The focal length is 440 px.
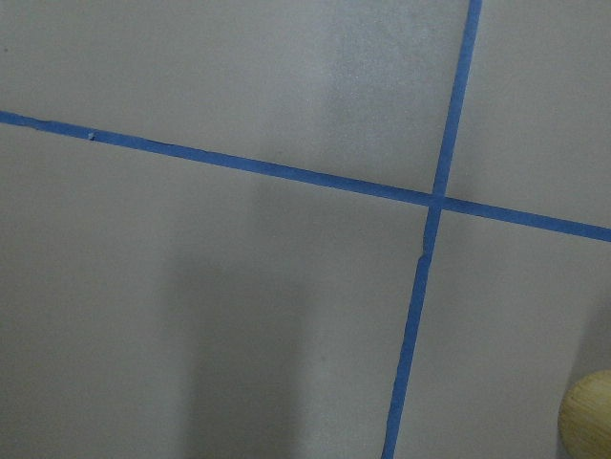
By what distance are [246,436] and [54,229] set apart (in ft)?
0.76

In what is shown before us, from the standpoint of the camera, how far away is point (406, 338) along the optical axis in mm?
348

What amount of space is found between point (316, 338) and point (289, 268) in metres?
0.06

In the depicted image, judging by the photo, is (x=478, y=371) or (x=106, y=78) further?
(x=106, y=78)

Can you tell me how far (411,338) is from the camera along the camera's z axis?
34.8 centimetres

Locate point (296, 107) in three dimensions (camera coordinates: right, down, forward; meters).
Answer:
(-0.008, -0.099, 0.363)

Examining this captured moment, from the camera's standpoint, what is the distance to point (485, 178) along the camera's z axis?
1.155 ft

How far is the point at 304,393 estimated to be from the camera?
35.0cm

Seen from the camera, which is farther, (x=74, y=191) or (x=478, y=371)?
(x=74, y=191)

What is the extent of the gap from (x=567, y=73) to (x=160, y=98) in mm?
332

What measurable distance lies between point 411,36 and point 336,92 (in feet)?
0.25

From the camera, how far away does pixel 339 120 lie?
0.36 m

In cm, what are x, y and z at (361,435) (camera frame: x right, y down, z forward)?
(4.3, 16.2, 34.6)

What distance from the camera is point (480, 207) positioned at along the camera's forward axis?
1.152 ft

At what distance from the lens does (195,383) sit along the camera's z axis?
0.35 meters

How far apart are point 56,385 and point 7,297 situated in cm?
8.4

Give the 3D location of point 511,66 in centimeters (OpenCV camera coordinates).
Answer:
(16.5, -13.0, 35.6)

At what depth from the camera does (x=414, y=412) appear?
0.34 m

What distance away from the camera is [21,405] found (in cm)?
35.9

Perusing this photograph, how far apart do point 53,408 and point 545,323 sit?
39.9cm
